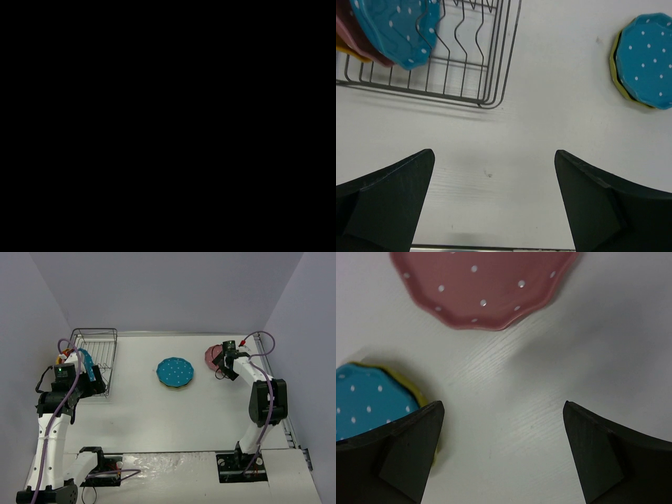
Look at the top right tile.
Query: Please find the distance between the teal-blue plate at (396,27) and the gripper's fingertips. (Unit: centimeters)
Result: roughly 23.5 cm
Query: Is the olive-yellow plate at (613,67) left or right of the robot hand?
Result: right
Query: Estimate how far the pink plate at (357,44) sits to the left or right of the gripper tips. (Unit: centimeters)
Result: left: 16.5 cm
